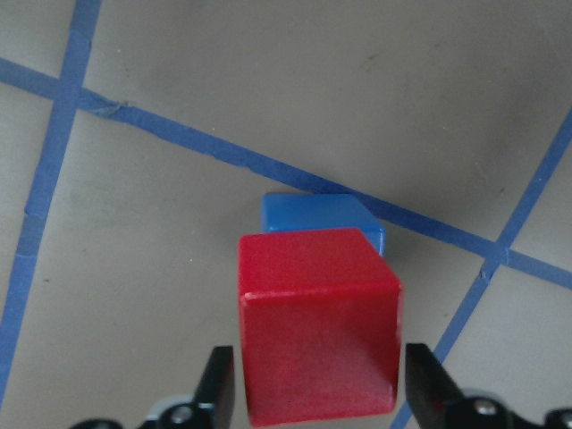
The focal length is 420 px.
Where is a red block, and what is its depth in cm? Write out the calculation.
Position in the image: (320, 295)
Edges: (241, 331), (399, 321)
Size in the image = √((399 - 241)² + (331 - 321)²) = 158 px
True size ≈ 4.8 cm
Depth = focal length × true size / size in the image = 420 × 4.8 / 158 = 12.8 cm
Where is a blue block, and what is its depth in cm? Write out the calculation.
Position in the image: (287, 212)
Edges: (262, 204), (383, 228)
Size in the image = √((383 - 262)² + (228 - 204)²) = 123 px
True size ≈ 5.7 cm
Depth = focal length × true size / size in the image = 420 × 5.7 / 123 = 19.5 cm
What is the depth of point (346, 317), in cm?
12.6
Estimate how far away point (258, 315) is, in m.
0.12
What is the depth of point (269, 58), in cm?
19.1
